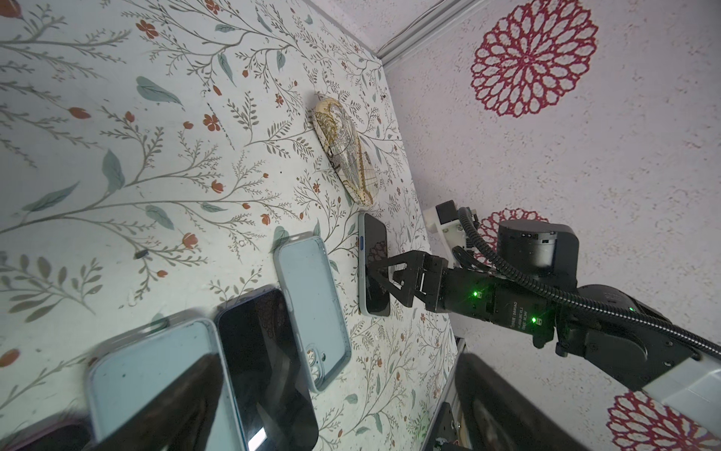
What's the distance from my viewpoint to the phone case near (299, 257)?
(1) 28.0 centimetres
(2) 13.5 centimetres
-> 1
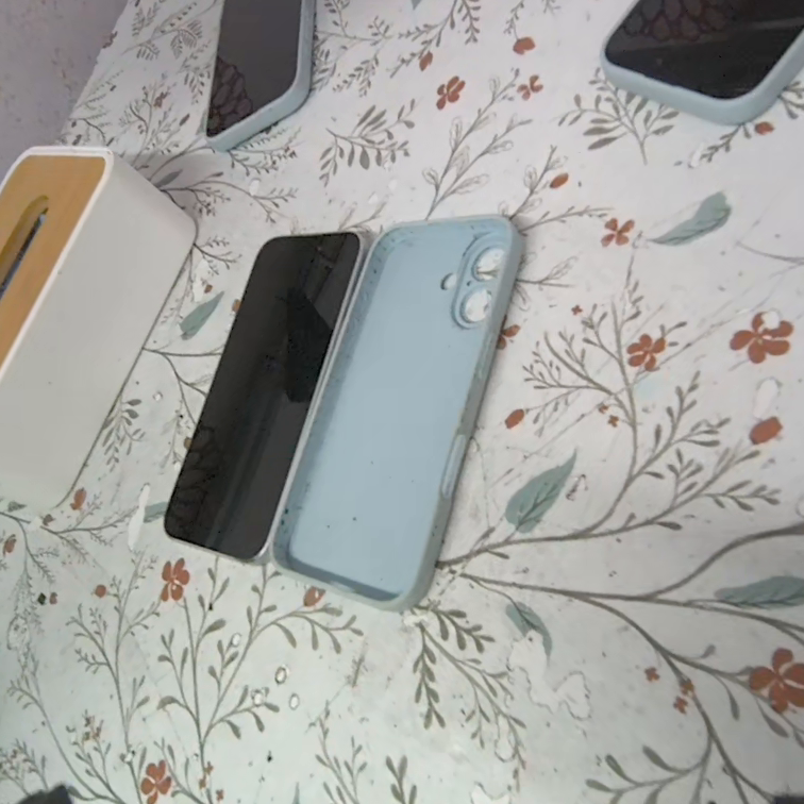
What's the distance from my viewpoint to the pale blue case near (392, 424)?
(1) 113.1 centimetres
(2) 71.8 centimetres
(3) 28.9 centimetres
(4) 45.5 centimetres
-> 3
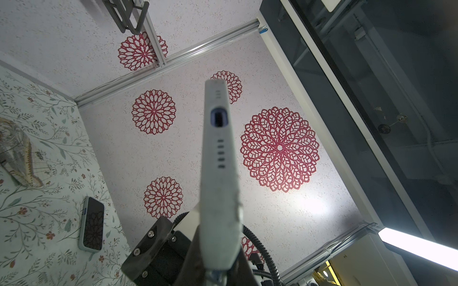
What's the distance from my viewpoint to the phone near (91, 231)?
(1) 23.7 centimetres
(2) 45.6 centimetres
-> 2
